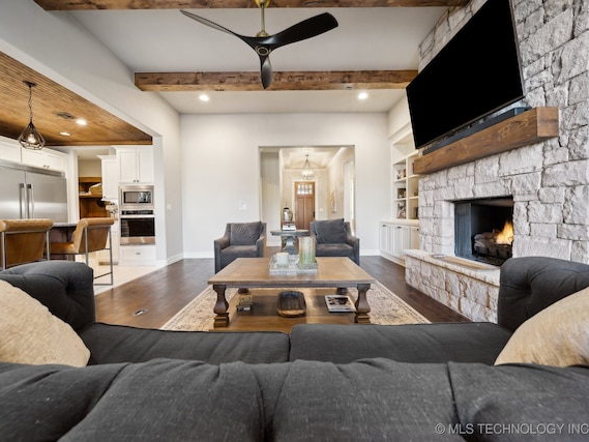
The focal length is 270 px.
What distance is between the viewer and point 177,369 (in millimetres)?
438

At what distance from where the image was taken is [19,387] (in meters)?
0.38

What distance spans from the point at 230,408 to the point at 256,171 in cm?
570

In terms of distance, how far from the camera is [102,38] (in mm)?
3389

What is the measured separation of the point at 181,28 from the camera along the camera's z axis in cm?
321

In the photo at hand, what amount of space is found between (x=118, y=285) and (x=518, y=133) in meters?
4.70

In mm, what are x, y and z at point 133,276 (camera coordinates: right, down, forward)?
(-2572, 890, 4223)

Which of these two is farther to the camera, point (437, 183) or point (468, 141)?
point (437, 183)

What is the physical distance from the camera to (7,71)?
3116 mm

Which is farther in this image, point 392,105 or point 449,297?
point 392,105

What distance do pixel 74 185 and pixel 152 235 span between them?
2.81 meters

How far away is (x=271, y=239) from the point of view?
22.2ft

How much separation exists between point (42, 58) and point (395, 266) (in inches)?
208

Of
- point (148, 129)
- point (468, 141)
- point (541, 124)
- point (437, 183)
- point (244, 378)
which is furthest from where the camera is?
point (148, 129)

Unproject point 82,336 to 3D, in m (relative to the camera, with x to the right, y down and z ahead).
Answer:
(-0.92, 0.50, 1.15)

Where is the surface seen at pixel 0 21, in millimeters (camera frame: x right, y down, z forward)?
(-2462, -1671, 2211)

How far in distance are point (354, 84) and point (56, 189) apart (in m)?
6.59

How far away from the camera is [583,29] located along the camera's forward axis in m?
1.67

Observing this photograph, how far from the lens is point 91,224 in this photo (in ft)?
11.4

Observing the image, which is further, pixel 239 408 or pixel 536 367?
pixel 536 367

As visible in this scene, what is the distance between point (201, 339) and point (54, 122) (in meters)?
5.95

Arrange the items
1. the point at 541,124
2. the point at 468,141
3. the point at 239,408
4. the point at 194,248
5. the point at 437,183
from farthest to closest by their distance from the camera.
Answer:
1. the point at 194,248
2. the point at 437,183
3. the point at 468,141
4. the point at 541,124
5. the point at 239,408

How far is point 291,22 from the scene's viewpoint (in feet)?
10.4
